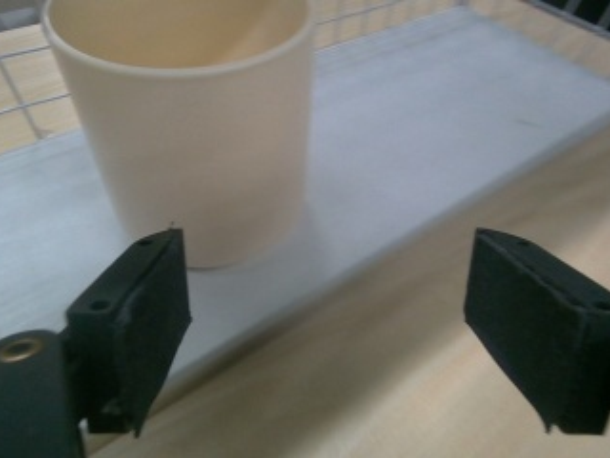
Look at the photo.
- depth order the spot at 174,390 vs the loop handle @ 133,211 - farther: Not in the image.
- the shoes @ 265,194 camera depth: Not in frame.
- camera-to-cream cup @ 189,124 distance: 11.8 centimeters.
